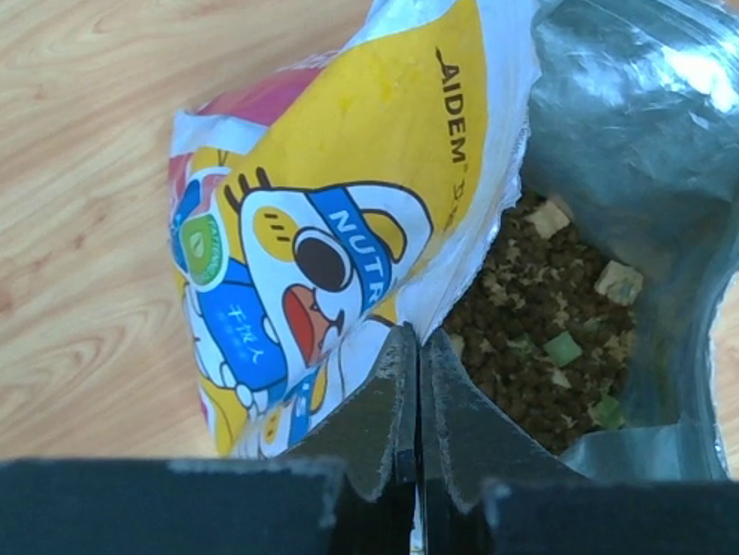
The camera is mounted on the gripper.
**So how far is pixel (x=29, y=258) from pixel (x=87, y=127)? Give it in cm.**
Approximately 9.6 centimetres.

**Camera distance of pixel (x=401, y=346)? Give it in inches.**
Approximately 5.0 inches.

